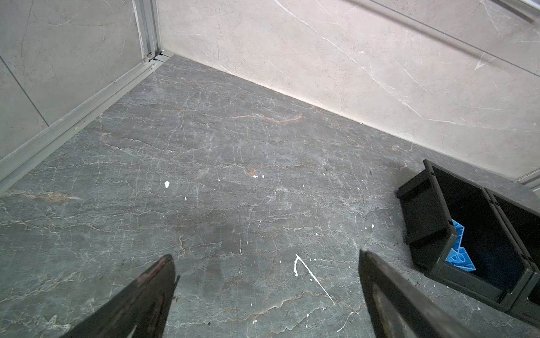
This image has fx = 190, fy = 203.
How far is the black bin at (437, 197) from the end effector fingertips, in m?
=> It's 0.33 m.
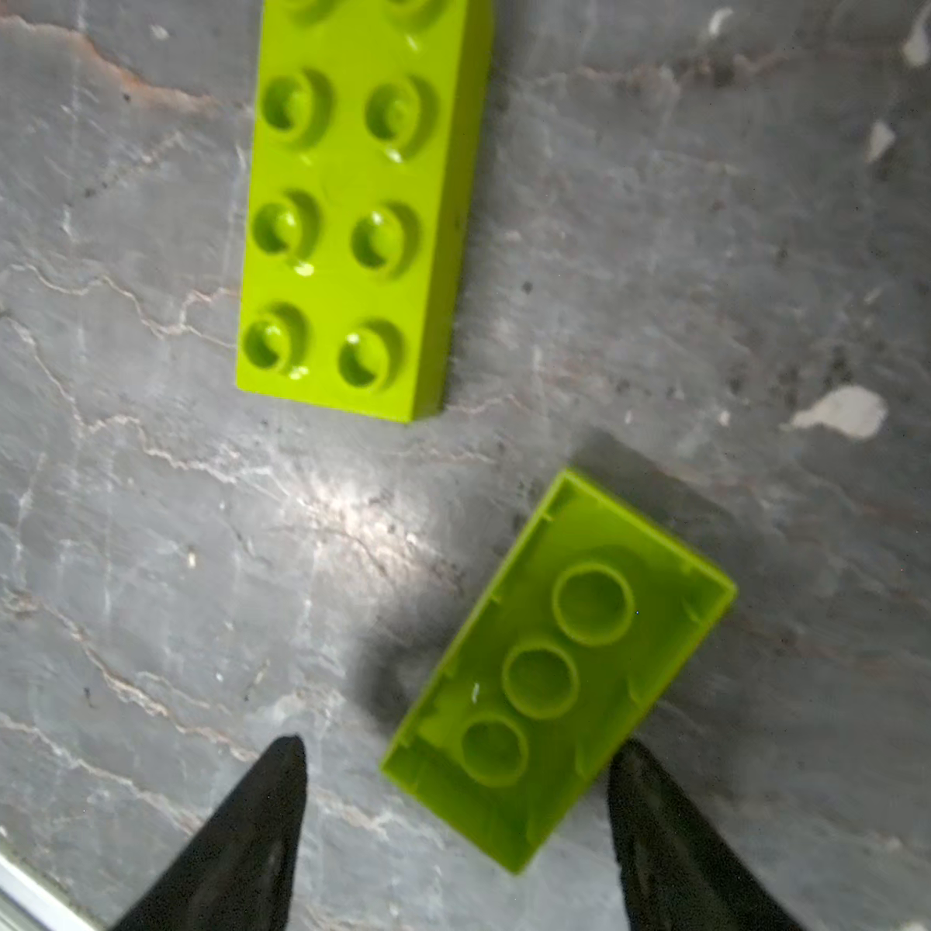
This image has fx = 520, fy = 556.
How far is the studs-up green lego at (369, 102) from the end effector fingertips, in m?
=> It's 0.10 m.
